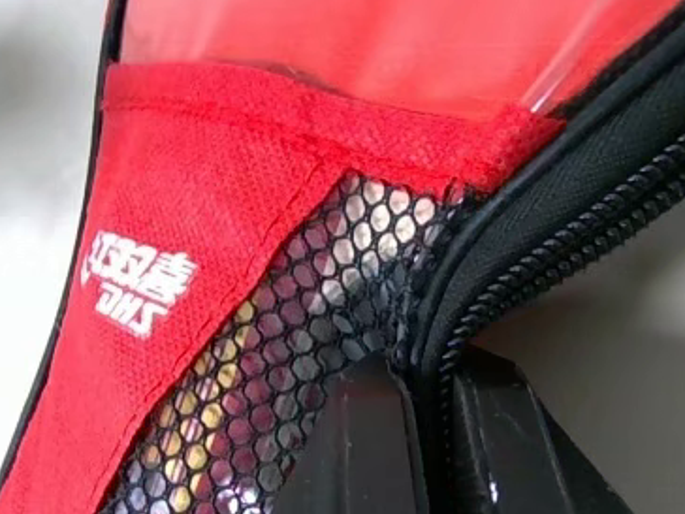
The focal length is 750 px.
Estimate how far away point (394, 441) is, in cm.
7.1
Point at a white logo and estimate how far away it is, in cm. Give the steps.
Location: (143, 279)
Edge pixels: (112, 321), (149, 246)
Size in the image = sqrt((149 - 112)^2 + (321 - 246)^2) = 84 px
Actual size ≈ 1.4 cm
Depth = focal length * actual size / size in the image = 750 * 1.4 / 84 = 12.5 cm
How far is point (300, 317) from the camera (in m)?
0.101
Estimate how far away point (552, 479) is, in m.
0.069
